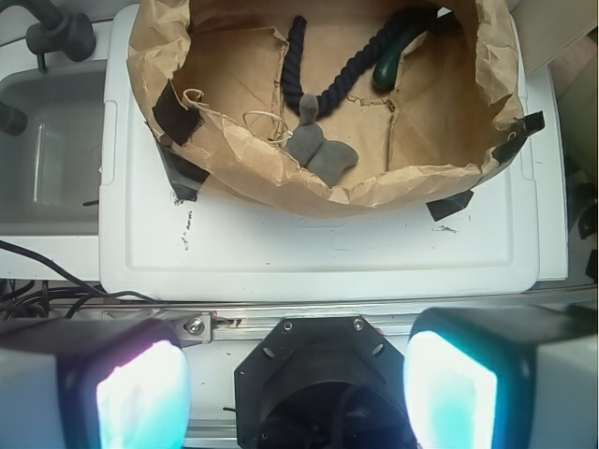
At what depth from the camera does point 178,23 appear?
0.610 feet

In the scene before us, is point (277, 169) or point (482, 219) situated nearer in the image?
point (277, 169)

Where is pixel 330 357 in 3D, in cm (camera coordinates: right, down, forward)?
(3.6, 10.2, 24.1)

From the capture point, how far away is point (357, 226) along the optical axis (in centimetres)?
28.8

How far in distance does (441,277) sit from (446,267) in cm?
1.1

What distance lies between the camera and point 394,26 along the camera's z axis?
0.28 metres

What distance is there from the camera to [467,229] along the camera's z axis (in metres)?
0.29

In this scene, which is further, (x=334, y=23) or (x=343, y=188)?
(x=334, y=23)

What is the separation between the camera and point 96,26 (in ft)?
1.03

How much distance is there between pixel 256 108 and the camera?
28.7cm

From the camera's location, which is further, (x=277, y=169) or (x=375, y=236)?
(x=375, y=236)

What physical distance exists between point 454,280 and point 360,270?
8.9 centimetres

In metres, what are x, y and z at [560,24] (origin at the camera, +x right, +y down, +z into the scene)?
(0.239, -0.177, 0.228)

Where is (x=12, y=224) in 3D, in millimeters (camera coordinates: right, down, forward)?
(-296, -5, 313)

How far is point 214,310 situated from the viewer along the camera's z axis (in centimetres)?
28.5

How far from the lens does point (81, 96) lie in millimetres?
313

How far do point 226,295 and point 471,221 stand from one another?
24.2 centimetres

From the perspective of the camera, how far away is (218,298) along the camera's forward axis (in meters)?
0.29

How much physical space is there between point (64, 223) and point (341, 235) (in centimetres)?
27.8

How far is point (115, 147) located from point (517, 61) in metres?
0.34

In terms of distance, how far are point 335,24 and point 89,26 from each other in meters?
0.26
